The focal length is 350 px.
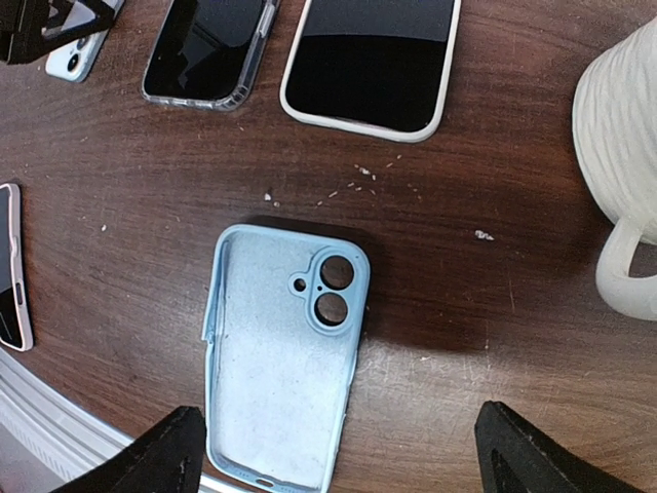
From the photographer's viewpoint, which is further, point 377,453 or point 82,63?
point 82,63

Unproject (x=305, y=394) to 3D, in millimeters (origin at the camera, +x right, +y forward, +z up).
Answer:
(-14, 166, -77)

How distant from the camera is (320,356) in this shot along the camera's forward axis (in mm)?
163

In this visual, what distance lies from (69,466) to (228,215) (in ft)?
1.06

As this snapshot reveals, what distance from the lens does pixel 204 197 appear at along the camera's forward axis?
176 mm

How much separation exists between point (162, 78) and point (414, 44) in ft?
0.46

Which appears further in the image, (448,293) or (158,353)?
(158,353)

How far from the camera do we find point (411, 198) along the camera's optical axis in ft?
0.50

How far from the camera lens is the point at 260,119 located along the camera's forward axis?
167 millimetres

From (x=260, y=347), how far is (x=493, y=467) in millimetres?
124

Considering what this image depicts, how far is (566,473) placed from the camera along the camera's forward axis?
1.93 inches

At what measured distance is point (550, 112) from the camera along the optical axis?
0.14m

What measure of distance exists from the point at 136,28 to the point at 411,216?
0.22m

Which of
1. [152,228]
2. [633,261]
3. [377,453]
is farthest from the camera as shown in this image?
[152,228]

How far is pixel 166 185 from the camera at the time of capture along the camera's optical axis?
18.1cm

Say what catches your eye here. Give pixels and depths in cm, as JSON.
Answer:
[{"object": "blue phone case", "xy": [282, 359], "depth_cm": 16.8}]

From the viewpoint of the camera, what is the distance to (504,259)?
14.6cm

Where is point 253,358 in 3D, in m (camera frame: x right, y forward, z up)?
(-0.042, 0.171, -0.059)
